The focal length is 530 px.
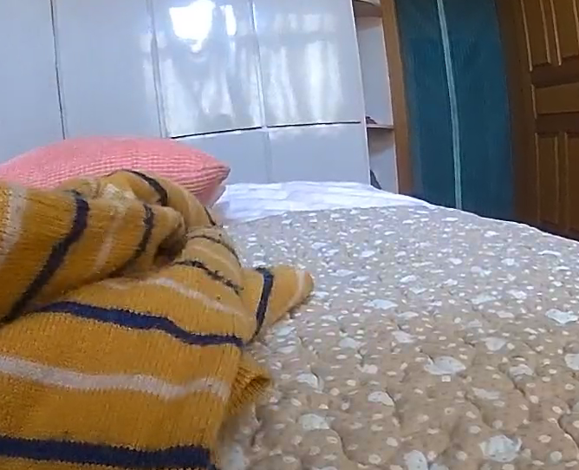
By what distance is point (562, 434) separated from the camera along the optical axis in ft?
0.43

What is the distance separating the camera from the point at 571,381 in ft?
0.53

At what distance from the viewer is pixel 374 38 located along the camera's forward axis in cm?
274.6

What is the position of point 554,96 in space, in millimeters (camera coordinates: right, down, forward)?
(1464, -845, 2653)

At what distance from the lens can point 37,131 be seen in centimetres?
211.7

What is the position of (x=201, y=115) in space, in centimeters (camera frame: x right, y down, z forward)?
(-35.8, -51.6, 220.6)

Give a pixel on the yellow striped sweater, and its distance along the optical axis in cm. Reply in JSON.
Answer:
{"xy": [8, 345], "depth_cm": 11.8}

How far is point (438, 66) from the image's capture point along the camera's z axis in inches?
124.25

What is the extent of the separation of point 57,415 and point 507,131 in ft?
11.68

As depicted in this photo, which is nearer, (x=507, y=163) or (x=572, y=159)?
(x=572, y=159)

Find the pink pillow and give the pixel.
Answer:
[87, 165]

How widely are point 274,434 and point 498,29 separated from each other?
362.7cm

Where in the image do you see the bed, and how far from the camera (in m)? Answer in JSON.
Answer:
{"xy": [503, 465], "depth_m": 0.121}

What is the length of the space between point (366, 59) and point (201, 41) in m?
0.94

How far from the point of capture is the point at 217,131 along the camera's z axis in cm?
222.7

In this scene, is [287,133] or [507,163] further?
[507,163]

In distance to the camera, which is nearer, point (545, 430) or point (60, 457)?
point (60, 457)

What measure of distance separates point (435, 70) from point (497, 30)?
574 millimetres

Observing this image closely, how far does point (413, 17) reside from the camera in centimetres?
307.1

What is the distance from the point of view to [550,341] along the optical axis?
0.20 metres
